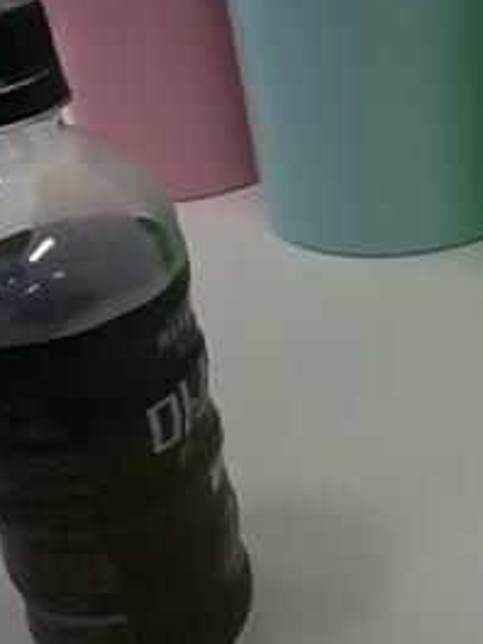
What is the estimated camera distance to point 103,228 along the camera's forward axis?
209mm

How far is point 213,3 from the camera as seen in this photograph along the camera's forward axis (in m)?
0.535

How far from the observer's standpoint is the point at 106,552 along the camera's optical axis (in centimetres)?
23.3

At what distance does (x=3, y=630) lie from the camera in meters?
0.293

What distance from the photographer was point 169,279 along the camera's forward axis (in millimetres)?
218

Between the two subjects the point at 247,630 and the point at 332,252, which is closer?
the point at 247,630

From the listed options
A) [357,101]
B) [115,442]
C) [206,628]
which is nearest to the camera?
[115,442]

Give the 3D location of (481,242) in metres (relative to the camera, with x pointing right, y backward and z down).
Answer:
(0.115, -0.479, -0.037)

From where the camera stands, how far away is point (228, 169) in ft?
1.914

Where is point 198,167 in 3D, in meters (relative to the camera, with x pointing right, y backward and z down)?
(-0.026, -0.580, -0.091)

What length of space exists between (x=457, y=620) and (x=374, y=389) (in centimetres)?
12.4

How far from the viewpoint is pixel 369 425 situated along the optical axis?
361 mm

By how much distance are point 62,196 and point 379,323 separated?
241 millimetres

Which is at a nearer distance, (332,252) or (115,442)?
(115,442)

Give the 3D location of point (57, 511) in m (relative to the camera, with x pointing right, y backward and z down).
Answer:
(-0.045, -0.227, 0.046)

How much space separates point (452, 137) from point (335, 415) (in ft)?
0.508

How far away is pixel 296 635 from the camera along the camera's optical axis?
0.904 ft

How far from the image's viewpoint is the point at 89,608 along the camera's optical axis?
0.798ft

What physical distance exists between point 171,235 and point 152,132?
363 millimetres

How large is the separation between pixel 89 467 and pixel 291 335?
219 mm

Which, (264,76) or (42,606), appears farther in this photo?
(264,76)

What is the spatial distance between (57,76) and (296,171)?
0.928ft

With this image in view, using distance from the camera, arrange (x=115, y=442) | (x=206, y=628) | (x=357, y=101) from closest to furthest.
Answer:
(x=115, y=442), (x=206, y=628), (x=357, y=101)
